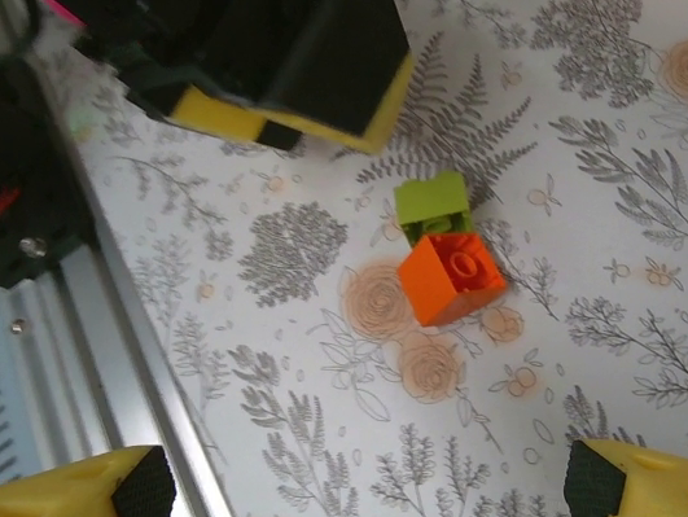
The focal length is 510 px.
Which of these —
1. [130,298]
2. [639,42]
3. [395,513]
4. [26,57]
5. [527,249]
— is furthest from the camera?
[26,57]

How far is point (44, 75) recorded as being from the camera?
406 millimetres

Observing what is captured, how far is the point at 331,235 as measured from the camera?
0.271 m

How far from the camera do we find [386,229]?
262mm

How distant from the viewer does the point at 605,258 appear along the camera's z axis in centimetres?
22.2

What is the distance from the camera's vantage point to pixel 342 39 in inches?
6.02

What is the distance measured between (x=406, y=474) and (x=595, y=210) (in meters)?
0.148

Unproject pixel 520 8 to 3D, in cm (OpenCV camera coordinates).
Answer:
(10.1, -14.3, 28.7)

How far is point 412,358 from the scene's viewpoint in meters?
0.233

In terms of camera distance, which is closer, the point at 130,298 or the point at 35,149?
the point at 130,298

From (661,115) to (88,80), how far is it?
380 mm

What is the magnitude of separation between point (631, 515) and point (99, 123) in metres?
0.387

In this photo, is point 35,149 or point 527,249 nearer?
point 527,249

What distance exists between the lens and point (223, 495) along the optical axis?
0.237 m

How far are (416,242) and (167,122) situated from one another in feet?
0.414

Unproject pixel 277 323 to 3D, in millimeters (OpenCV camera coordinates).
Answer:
(-34, 33, 262)

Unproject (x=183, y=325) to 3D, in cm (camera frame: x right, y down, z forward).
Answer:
(-8.8, 3.7, 27.9)

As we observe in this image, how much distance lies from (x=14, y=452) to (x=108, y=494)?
26.9cm

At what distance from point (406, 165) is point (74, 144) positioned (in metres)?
0.244

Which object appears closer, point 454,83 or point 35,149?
point 454,83

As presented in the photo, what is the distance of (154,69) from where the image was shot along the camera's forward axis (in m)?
0.157

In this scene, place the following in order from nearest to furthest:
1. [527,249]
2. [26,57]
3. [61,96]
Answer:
1. [527,249]
2. [61,96]
3. [26,57]

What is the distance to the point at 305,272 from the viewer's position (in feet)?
0.878
